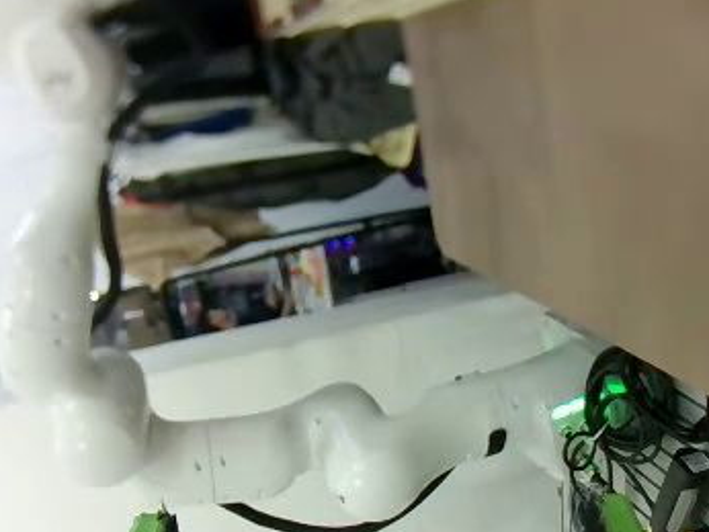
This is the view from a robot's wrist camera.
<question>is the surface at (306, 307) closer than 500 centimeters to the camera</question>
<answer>Yes</answer>
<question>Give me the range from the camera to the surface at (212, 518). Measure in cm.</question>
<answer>Around 169.7 centimeters</answer>
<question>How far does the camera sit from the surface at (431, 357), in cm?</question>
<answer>Around 195.6 centimeters</answer>
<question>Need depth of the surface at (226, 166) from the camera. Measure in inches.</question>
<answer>Around 67.4 inches</answer>
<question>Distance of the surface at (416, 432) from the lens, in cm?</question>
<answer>Around 90.9 centimeters</answer>
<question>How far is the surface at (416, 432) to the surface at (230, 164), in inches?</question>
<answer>Around 38.8 inches</answer>
